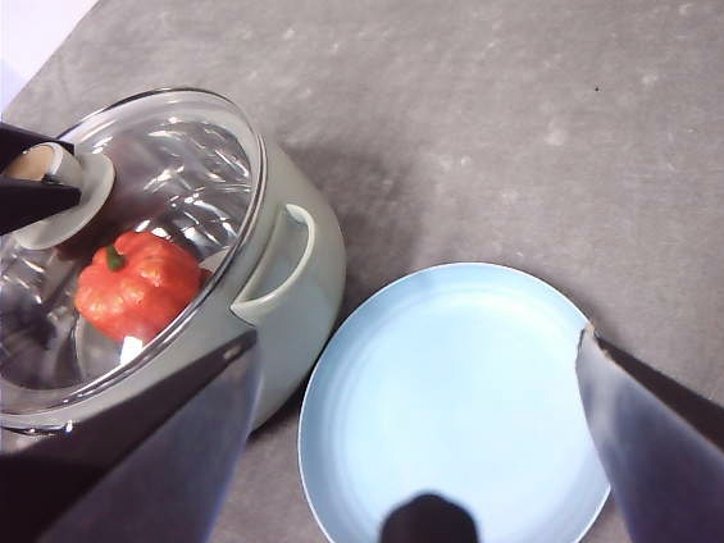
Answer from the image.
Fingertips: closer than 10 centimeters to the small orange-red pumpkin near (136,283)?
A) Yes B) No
B
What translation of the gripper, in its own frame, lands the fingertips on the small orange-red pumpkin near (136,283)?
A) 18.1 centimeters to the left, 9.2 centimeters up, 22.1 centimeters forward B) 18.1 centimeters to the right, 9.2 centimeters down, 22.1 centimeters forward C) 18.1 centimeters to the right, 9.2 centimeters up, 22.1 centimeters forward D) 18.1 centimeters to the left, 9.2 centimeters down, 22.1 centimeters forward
D
